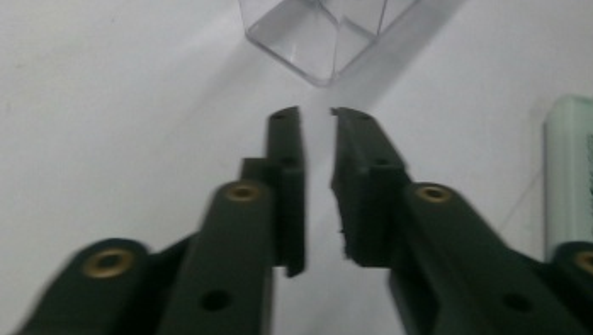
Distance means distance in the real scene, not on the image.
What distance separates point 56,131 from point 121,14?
81 millimetres

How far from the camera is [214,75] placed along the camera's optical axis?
0.19 metres

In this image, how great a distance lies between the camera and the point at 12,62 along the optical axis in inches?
7.77

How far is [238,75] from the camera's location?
0.19 m

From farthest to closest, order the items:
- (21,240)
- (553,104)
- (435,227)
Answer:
(553,104) > (21,240) > (435,227)

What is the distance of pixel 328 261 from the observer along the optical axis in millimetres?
144

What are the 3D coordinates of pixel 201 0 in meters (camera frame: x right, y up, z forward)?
(-0.055, 0.097, 0.215)

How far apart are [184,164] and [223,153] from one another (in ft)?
0.06

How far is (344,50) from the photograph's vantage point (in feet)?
0.63

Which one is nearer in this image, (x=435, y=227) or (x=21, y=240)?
(x=435, y=227)

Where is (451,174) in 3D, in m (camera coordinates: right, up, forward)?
(0.067, -0.003, 0.160)

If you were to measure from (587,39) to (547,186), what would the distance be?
0.09m

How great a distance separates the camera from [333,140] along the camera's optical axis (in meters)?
0.17

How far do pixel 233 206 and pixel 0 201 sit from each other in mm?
144

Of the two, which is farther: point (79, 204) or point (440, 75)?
point (440, 75)

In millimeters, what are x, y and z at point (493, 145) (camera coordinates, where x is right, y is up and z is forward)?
(88, 10, 165)

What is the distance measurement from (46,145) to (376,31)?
0.17 m

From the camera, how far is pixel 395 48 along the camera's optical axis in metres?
0.19

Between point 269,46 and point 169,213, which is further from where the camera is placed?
point 269,46

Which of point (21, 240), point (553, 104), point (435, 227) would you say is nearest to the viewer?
point (435, 227)

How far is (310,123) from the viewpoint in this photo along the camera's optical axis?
0.17 meters

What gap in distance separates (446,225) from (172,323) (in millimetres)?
51

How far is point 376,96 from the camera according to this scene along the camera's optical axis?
179 mm
